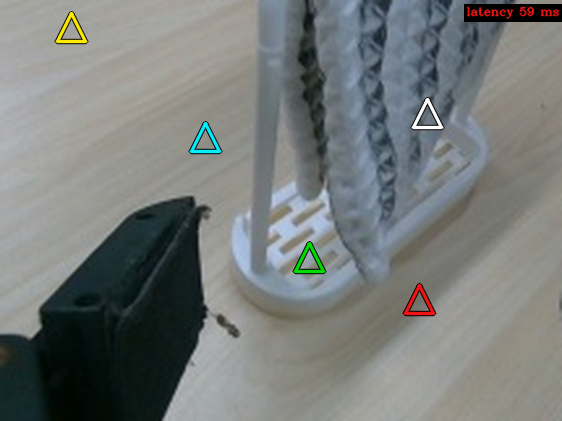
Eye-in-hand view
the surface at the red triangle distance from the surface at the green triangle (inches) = 2.4
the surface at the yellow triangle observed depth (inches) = 15.6
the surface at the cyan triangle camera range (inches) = 13.7
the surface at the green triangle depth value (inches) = 11.4
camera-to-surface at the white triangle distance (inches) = 8.4
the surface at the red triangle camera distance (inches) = 11.5
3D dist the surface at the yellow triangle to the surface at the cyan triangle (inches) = 5.3
